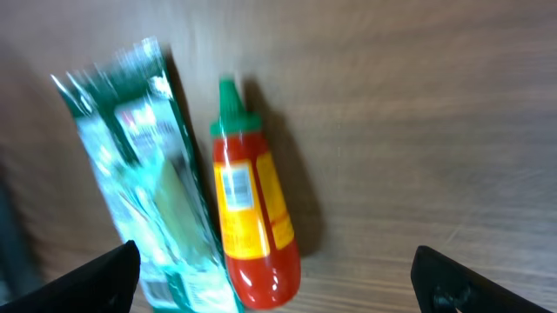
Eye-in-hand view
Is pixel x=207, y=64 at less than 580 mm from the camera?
yes
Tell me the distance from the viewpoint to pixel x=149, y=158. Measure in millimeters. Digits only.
249
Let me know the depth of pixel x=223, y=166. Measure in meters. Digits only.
0.209
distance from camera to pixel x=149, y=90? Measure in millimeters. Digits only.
251
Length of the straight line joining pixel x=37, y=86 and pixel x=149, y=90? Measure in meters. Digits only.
0.169
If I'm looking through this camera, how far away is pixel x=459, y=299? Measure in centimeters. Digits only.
7.1
